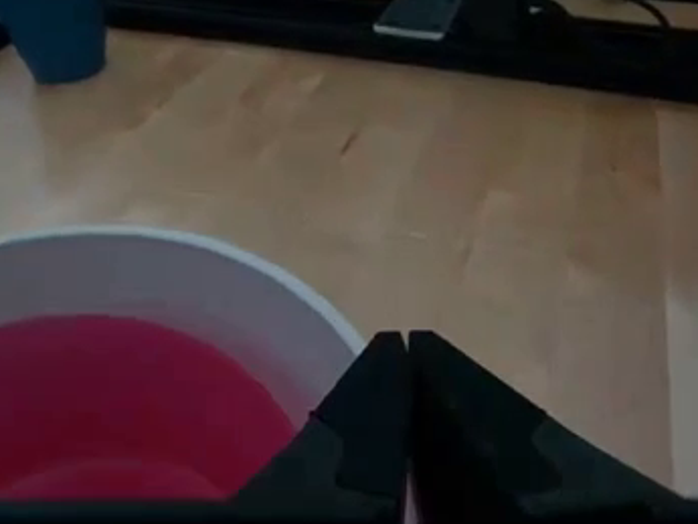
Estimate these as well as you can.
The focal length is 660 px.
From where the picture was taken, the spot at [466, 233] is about 336 millimetres away.
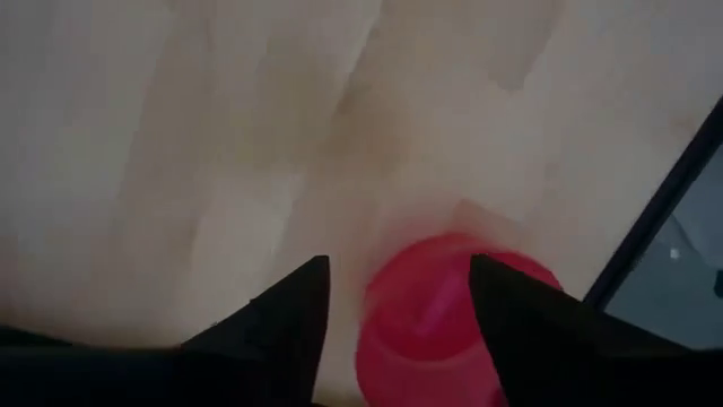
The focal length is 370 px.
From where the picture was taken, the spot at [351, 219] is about 223 millimetres away.
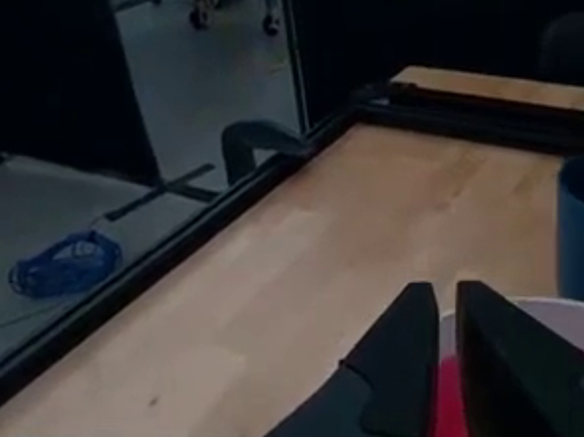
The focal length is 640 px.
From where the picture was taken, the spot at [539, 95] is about 735 millimetres away.
